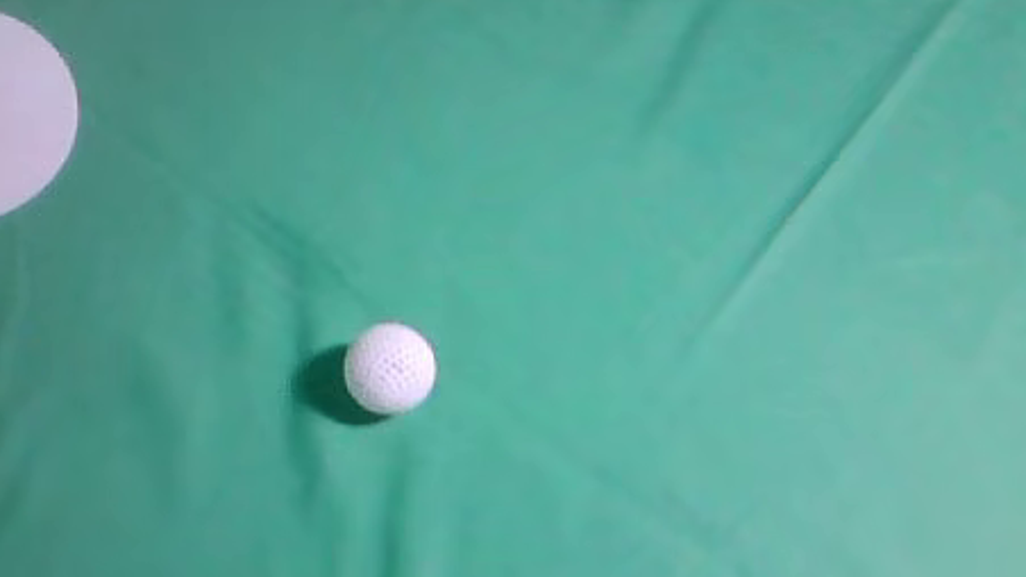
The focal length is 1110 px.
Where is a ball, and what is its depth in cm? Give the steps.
Pixel: (389, 362)
Edge pixels: (390, 323), (390, 414)
Size in pixels = 414 − 323 = 91 px
Actual size ≈ 4.0 cm
Distance = focal length × actual size / size in pixels = 1110 × 4.0 / 91 = 48.8 cm
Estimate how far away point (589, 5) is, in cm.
59.2
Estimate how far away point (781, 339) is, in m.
0.516
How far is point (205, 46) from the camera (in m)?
0.589
